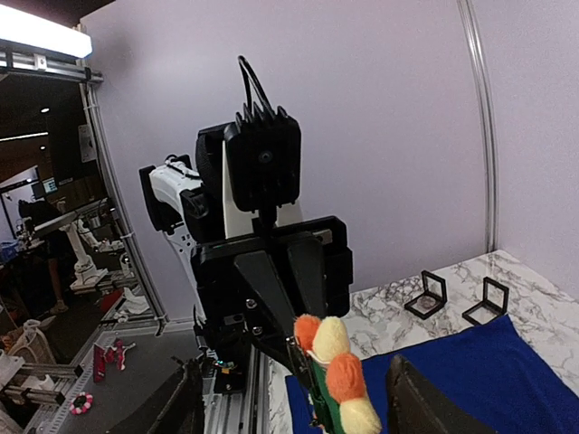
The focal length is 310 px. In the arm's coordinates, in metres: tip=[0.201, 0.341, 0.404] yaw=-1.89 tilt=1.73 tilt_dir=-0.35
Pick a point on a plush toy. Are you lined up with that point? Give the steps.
Plush toy: pixel (324, 339)
Spot straight below the gripper: (309, 423)
Offset right in the picture ≈ 0.013 m
Offset up in the picture ≈ 0.006 m
Picture right, in the arm's axes = (cos(yaw), sin(yaw)) = (cos(-1.89), sin(-1.89)) = (-0.314, -0.949)
Picture up, in the arm's axes = (-sin(yaw), cos(yaw)) = (0.949, -0.314)
Move = offset right * picture right + offset up * picture up = 0.013 * (-0.314, -0.949) + 0.006 * (0.949, -0.314) = (0.002, -0.014) m
Target = tip + move = (0.201, 0.341) + (0.002, -0.014) = (0.203, 0.327) m
Length of the move = sqrt(0.002^2 + (-0.014)^2) = 0.014 m
Lined up (within 0.02 m)? 0.014 < 0.02, so yes
